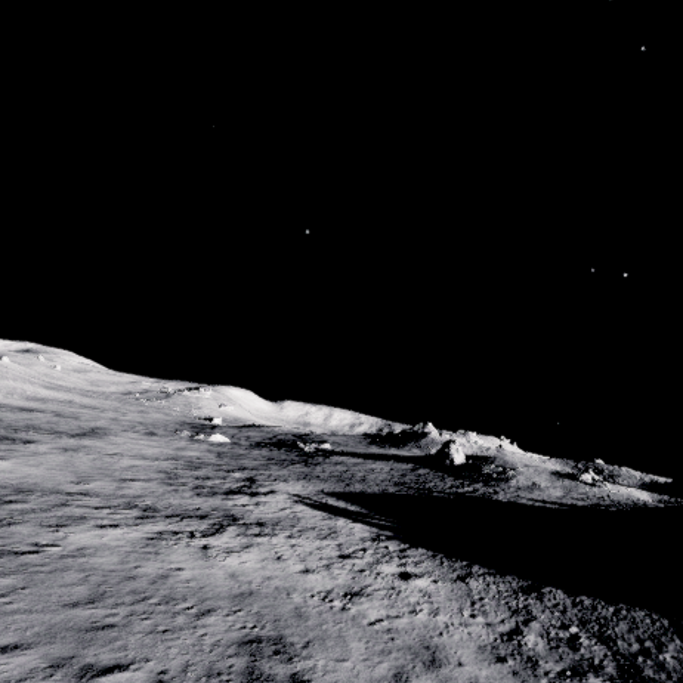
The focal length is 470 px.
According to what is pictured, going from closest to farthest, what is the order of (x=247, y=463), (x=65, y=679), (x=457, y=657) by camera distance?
(x=65, y=679)
(x=457, y=657)
(x=247, y=463)

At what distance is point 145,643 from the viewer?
417 inches

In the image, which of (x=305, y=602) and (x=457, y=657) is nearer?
(x=457, y=657)

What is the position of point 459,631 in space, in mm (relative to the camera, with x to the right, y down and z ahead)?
(4084, 10260, 15667)

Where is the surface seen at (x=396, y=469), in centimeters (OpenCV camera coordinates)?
(693, 1683, 5904)

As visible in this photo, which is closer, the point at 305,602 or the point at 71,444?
the point at 305,602

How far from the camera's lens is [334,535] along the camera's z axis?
2587cm

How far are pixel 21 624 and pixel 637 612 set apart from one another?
23125 millimetres

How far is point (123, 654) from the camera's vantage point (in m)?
9.96

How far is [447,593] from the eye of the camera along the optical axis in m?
19.6

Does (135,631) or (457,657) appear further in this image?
(457,657)

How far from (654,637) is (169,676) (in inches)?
717

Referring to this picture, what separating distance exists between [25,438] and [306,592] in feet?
107

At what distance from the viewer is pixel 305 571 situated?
61.7ft

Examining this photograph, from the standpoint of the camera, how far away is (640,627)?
18451 millimetres

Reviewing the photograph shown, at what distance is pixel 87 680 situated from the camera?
28.7 feet

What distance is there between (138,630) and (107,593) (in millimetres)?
2360

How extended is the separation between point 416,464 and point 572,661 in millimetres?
48825

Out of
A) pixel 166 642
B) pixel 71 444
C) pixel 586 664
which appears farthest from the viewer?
pixel 71 444

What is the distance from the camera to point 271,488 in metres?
37.6

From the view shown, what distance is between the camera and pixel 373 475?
5226 centimetres

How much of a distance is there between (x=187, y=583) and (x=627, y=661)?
1532cm

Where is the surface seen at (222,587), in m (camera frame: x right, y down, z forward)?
(-4.10, 8.58, 15.14)
